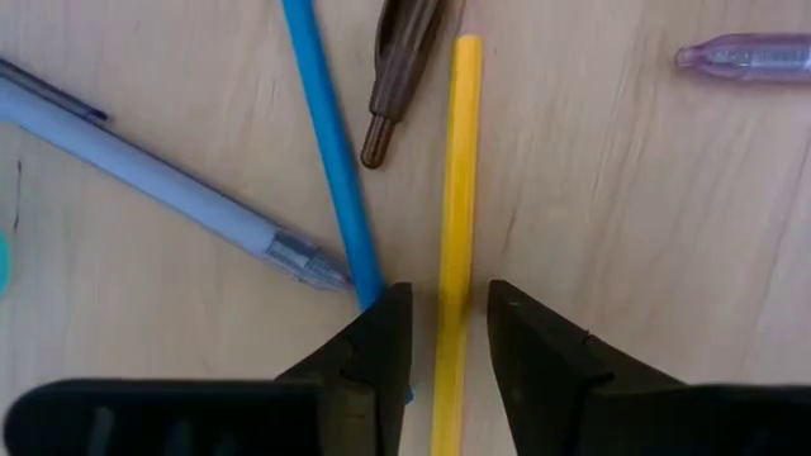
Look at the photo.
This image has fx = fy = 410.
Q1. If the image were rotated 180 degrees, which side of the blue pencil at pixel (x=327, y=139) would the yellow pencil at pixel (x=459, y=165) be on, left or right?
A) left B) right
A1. A

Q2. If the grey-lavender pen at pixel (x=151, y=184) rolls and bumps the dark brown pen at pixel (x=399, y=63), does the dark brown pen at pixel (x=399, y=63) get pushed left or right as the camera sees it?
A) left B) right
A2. B

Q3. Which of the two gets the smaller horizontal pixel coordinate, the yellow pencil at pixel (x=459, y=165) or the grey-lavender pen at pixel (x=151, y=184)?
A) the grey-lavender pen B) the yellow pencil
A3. A

